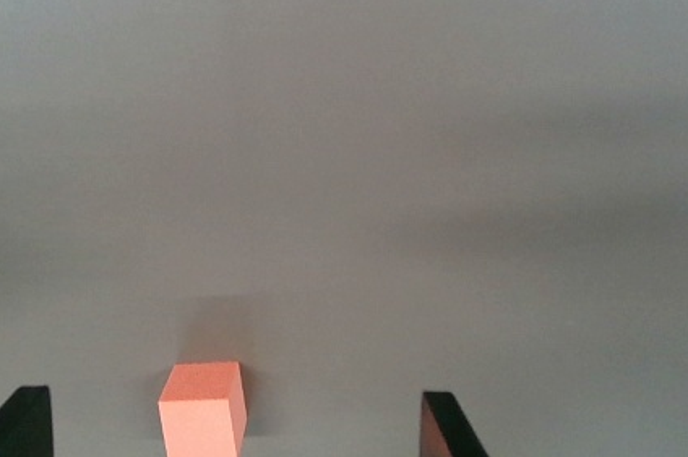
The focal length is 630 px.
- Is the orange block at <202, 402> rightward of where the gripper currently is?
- no
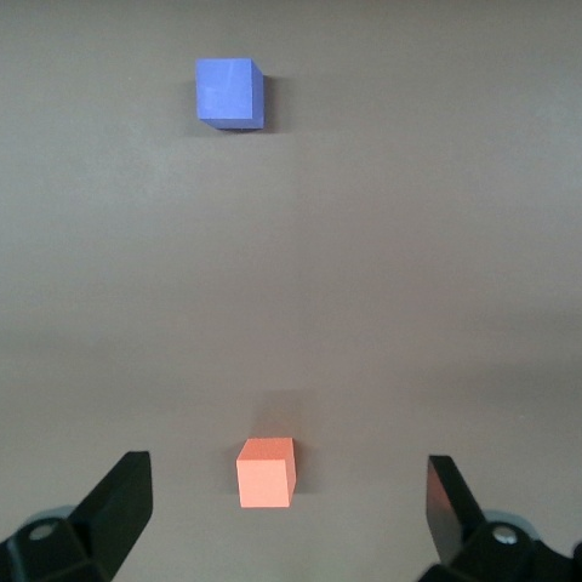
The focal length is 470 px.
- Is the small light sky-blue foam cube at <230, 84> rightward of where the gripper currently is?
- no
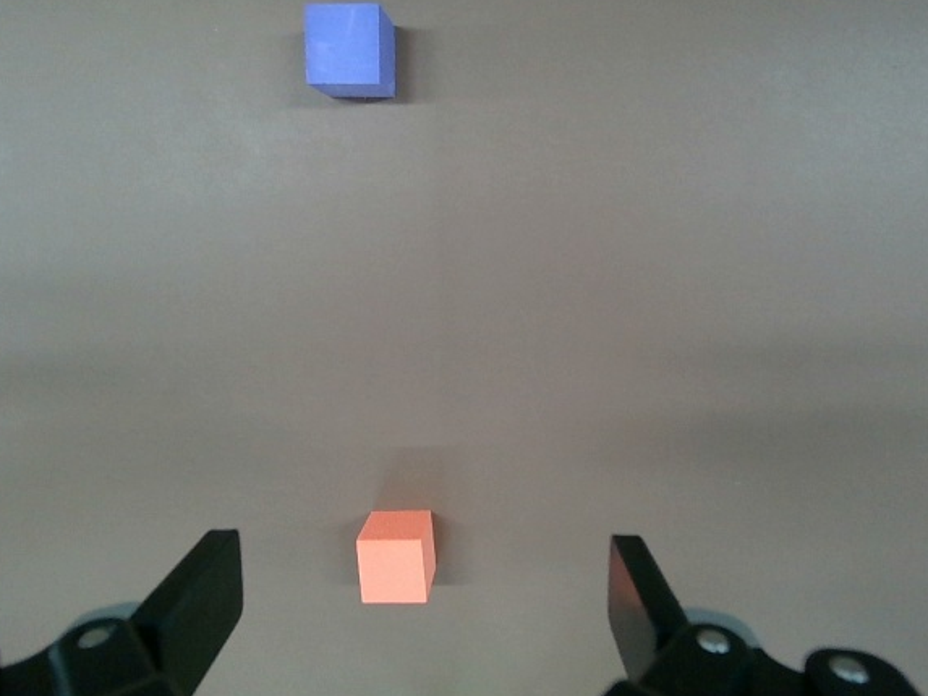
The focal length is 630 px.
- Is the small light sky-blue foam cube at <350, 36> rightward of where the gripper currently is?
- no
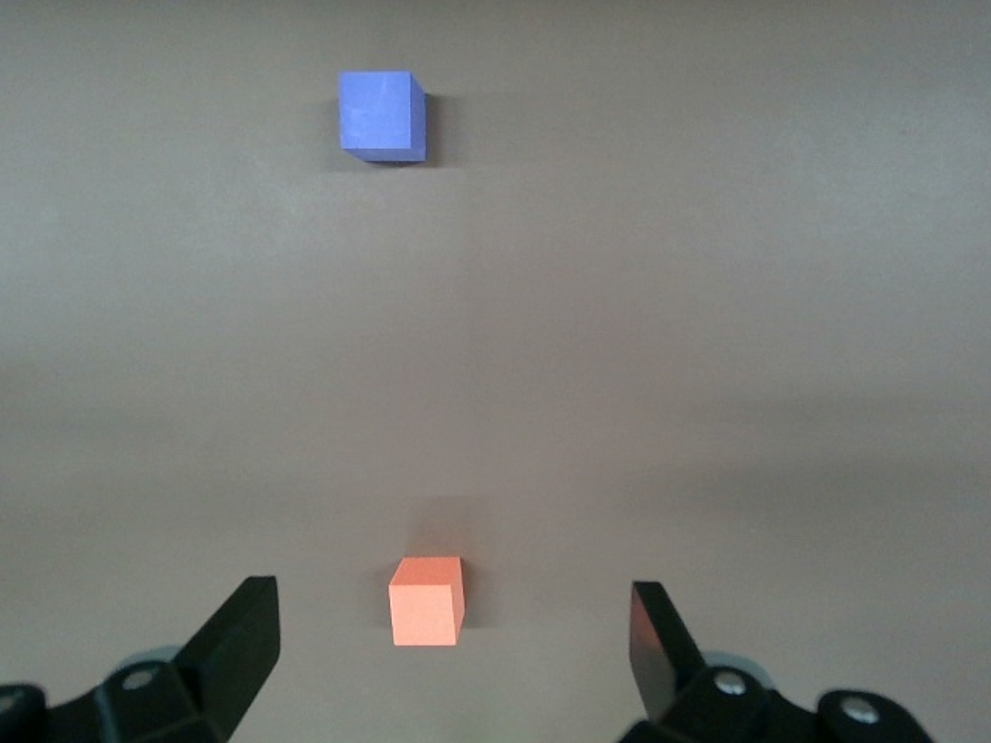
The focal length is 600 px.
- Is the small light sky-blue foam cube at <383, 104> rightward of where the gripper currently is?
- no
